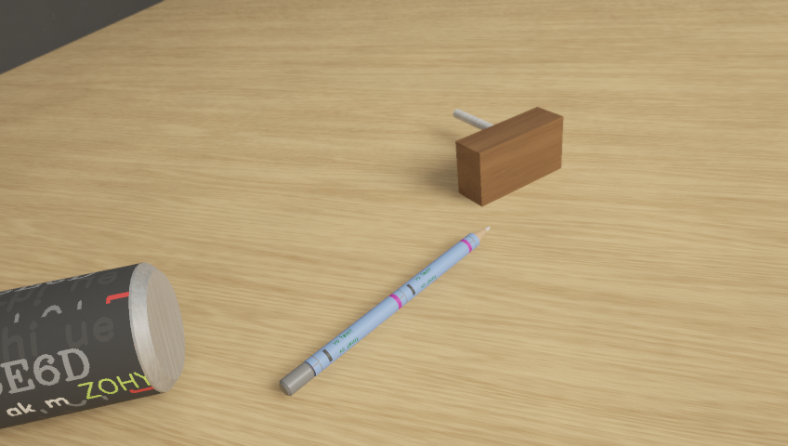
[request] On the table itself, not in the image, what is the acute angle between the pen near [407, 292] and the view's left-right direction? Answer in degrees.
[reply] 46 deg.
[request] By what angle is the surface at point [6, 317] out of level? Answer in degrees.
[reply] 18 deg.
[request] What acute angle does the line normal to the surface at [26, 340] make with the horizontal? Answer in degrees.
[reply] 50 deg.
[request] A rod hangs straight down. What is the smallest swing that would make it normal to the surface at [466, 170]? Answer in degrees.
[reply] 90 deg.
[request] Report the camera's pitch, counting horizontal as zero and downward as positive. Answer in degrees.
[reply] 34 deg.
